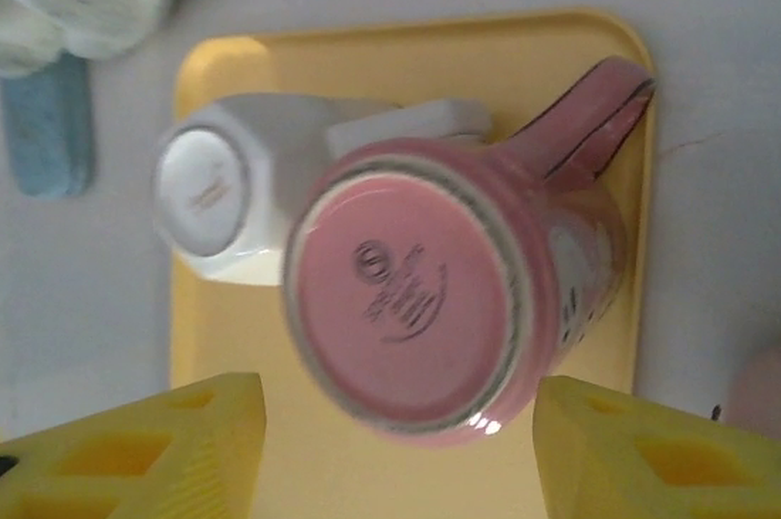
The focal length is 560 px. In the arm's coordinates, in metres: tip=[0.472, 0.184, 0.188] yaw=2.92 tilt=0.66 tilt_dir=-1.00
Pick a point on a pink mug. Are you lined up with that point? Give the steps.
Pink mug: pixel (449, 267)
Where the gripper would land, going straight down: (494, 335)
Error right in the image ≈ -0.013 m
Error up in the image ≈ 0.015 m
Image right, in the arm's axes = (cos(yaw), sin(yaw)) = (cos(2.92), sin(2.92)) = (-0.976, 0.220)
Image up, in the arm's axes = (-sin(yaw), cos(yaw)) = (-0.220, -0.976)
Move = error right × image right + error up × image up = -0.013 × (-0.976, 0.220) + 0.015 × (-0.220, -0.976) = (0.009, -0.017) m
Target = tip + move = (0.472, 0.184) + (0.009, -0.017) = (0.481, 0.167) m
Length of the move = √(0.009² + (-0.017)²) = 0.019 m
Lined up (within 0.02 m)? 0.019 < 0.02, so yes
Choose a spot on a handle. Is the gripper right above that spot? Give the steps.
Handle: pixel (443, 118)
Where the gripper would land, going straight down: (494, 335)
Error right in the image ≈ -0.042 m
Error up in the image ≈ 0.061 m
Image right, in the arm's axes = (cos(yaw), sin(yaw)) = (cos(2.92), sin(2.92)) = (-0.976, 0.220)
Image up, in the arm's axes = (-sin(yaw), cos(yaw)) = (-0.220, -0.976)
Move = error right × image right + error up × image up = -0.042 × (-0.976, 0.220) + 0.061 × (-0.220, -0.976) = (0.028, -0.069) m
Target = tip + move = (0.472, 0.184) + (0.028, -0.069) = (0.500, 0.115) m
Length of the move = √(0.028² + (-0.069)²) = 0.074 m
Lined up (within 0.02 m)? 0.074 ≥ 0.02, so no
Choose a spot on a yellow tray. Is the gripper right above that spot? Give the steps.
Yellow tray: pixel (335, 482)
Where the gripper would land, going straight down: (494, 335)
Error right in the image ≈ -0.133 m
Error up in the image ≈ -0.129 m
Image right, in the arm's axes = (cos(yaw), sin(yaw)) = (cos(2.92), sin(2.92)) = (-0.976, 0.220)
Image up, in the arm's axes = (-sin(yaw), cos(yaw)) = (-0.220, -0.976)
Move = error right × image right + error up × image up = -0.133 × (-0.976, 0.220) + (-0.129) × (-0.220, -0.976) = (0.158, 0.097) m
Target = tip + move = (0.472, 0.184) + (0.158, 0.097) = (0.630, 0.281) m
Length of the move = √(0.158² + 0.097²) = 0.185 m
Lined up (within 0.02 m)? 0.185 ≥ 0.02, so no
